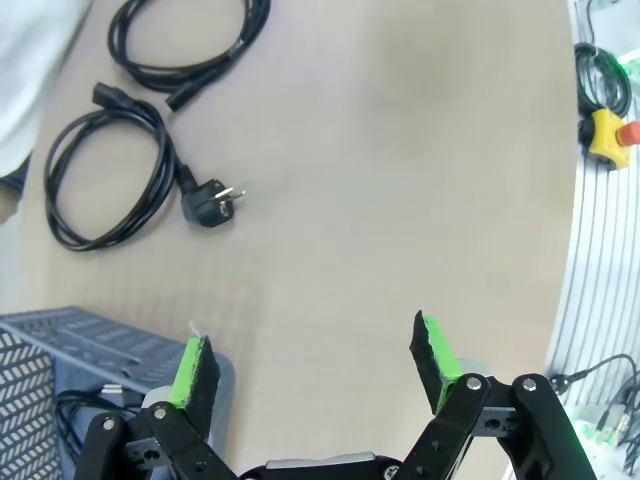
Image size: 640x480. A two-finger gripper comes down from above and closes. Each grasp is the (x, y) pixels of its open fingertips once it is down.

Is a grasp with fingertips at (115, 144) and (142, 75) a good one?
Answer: No

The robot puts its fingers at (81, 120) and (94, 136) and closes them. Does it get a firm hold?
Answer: Yes

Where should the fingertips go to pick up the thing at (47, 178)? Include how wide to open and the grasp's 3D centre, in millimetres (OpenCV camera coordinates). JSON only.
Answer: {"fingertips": [[105, 262], [115, 216]], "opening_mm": 45, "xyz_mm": [-201, -6, 304]}

